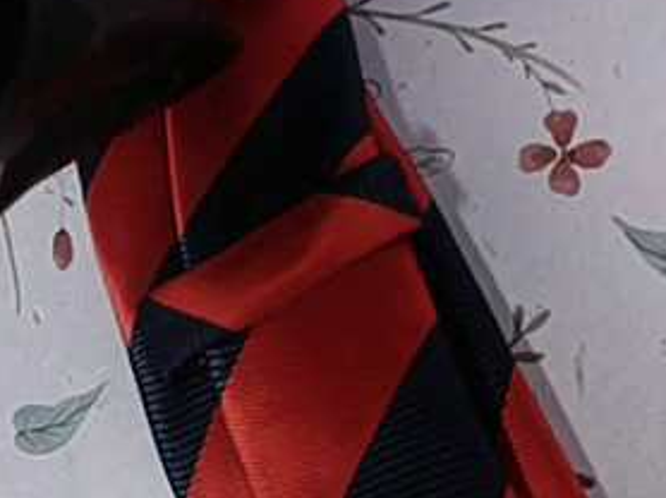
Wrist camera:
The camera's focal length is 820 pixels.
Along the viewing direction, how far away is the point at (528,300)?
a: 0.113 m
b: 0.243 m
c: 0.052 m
a

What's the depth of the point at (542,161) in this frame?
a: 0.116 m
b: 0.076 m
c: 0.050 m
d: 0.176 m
a

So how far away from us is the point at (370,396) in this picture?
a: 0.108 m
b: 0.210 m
a

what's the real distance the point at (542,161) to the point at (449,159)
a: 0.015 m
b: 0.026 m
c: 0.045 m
a

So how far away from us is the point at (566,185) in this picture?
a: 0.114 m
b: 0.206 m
a

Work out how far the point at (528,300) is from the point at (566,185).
0.017 m

